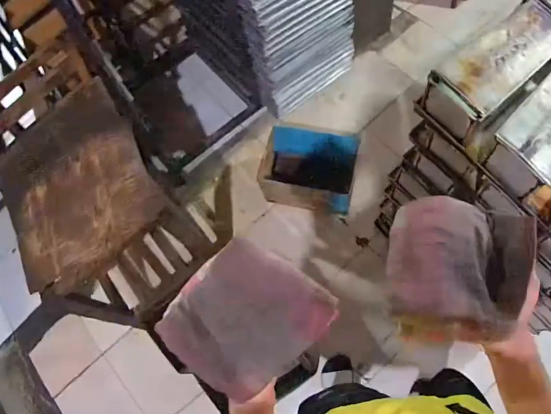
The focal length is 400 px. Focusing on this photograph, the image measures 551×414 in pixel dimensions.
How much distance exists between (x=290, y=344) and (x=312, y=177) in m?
1.181

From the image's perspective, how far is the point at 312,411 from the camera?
870 mm

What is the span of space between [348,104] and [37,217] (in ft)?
4.822

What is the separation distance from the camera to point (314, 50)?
149.4 cm

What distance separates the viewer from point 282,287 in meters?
0.387

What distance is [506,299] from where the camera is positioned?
1.196 feet

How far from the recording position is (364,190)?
162.0cm

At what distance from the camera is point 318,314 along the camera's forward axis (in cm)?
38.7

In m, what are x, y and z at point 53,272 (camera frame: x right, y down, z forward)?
(-0.600, 0.189, 0.941)

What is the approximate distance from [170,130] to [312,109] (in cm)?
72.6

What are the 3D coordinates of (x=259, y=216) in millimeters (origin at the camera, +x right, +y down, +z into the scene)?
(-67, 41, 1647)

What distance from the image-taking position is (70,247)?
929 mm

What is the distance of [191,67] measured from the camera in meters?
2.166

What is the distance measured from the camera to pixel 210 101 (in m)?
2.006

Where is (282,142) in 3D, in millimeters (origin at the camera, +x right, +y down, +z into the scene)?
(26, -260, 1612)
